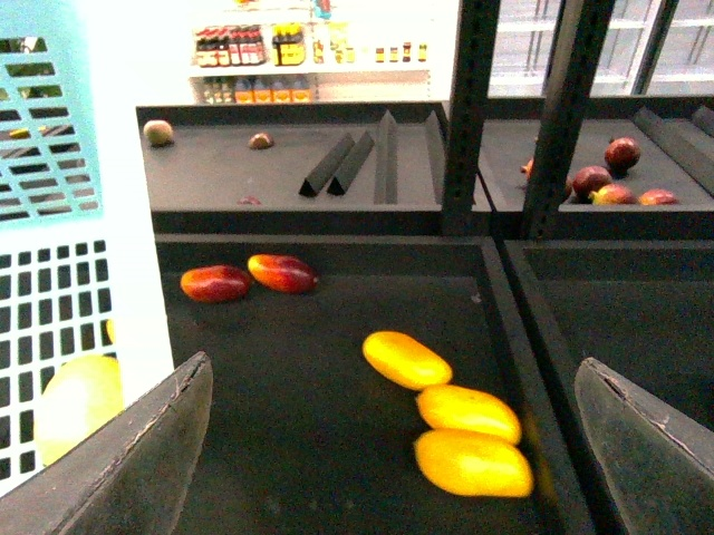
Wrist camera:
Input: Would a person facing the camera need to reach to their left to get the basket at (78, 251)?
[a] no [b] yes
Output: a
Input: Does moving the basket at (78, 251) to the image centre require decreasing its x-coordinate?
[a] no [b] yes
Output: a
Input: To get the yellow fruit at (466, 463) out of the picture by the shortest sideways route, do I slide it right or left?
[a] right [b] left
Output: a
